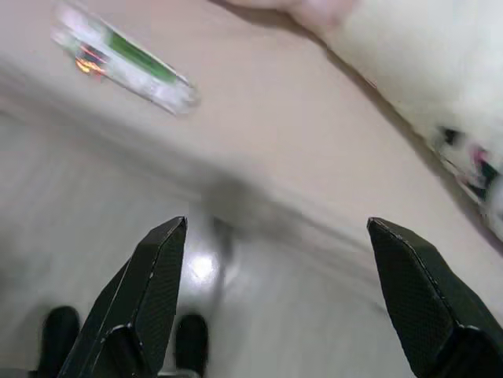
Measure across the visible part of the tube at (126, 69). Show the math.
Physical span ≈ 12.6 cm
Edge pixels: (56, 20), (185, 110)
Apparent span = √((185 - 56)² + (110 - 20)²) = 157 px
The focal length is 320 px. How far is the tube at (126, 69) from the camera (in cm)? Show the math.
Depth = focal length · physical span / apparent span = 320 · 12.6 / 157 = 25.7 cm
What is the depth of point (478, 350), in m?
0.065
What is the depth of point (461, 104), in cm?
21.7
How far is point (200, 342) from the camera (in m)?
0.630
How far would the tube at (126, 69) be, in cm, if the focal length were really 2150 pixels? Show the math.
Depth = focal length · physical span / apparent span = 2150 · 12.6 / 157 = 172.5 cm
